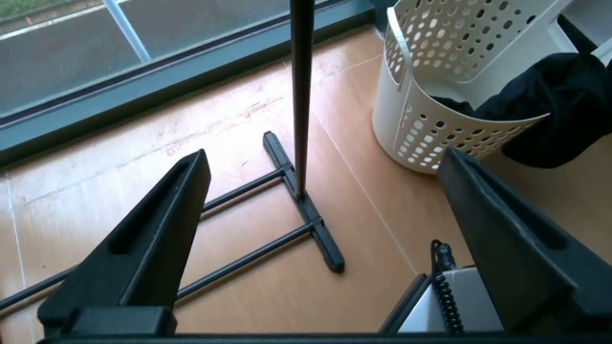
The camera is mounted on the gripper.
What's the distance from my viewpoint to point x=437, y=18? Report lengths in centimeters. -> Approx. 78.7 centimeters
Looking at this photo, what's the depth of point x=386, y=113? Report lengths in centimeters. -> Approx. 73.6 centimeters
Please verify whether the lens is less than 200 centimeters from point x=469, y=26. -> Yes
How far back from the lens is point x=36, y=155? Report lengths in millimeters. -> Approx. 865 millimeters
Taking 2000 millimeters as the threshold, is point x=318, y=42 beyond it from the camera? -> No
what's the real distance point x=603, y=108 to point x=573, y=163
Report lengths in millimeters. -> Approx. 423 millimeters
